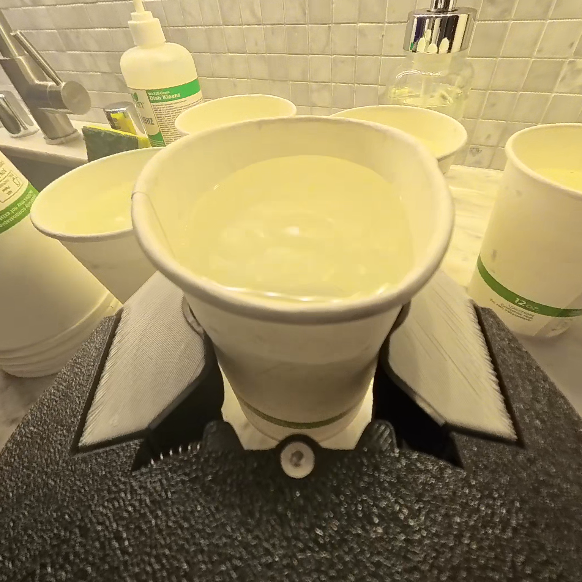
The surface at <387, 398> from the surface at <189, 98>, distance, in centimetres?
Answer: 38.2 centimetres
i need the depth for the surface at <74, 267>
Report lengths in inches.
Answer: 7.7 inches
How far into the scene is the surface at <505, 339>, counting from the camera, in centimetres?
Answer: 8.0 centimetres
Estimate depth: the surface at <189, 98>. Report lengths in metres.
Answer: 0.333 metres
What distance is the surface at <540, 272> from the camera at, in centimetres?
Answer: 15.7 centimetres
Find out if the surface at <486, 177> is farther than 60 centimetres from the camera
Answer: No
